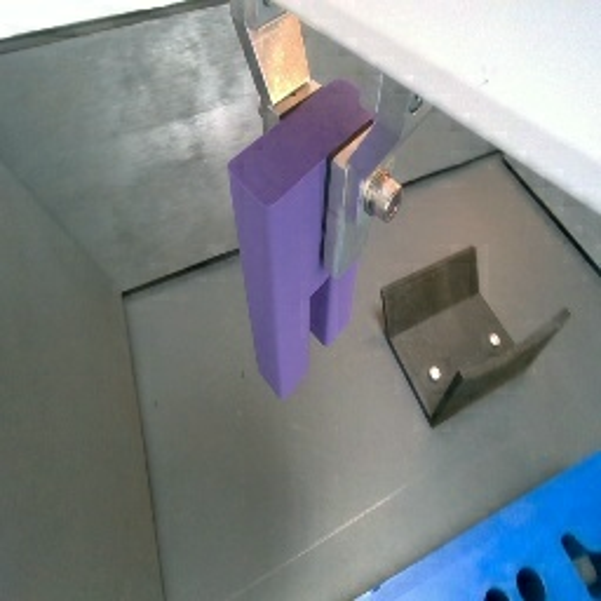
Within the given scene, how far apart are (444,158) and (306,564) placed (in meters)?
0.425

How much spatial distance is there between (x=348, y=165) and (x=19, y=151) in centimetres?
37.8

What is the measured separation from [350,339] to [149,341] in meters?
0.209

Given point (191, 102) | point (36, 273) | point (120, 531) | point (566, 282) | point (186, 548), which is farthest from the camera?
point (566, 282)

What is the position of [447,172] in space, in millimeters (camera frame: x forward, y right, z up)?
(514, 216, 138)

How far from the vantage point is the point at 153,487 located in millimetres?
314

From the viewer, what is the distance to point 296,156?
0.414ft

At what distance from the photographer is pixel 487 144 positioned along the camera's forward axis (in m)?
0.527

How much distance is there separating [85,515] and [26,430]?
0.197 ft

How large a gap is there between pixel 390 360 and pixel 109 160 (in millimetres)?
331

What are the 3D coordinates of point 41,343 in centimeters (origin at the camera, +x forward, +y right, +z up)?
(29.2, -20.2, -2.5)

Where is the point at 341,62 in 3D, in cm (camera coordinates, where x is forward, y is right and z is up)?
(44.4, 5.8, 21.9)

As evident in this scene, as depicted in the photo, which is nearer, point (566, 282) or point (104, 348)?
point (104, 348)

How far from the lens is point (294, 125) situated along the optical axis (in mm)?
133

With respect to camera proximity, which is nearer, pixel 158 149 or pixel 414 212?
pixel 158 149

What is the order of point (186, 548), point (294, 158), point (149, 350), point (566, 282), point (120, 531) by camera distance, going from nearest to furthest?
point (294, 158), point (120, 531), point (186, 548), point (149, 350), point (566, 282)

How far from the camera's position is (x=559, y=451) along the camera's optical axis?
0.335m

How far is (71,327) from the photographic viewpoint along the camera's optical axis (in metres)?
0.323

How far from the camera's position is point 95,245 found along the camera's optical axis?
15.16 inches

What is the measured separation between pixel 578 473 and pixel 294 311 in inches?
10.32

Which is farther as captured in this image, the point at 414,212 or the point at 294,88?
the point at 414,212

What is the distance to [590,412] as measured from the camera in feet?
1.162

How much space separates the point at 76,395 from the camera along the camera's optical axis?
0.294 m
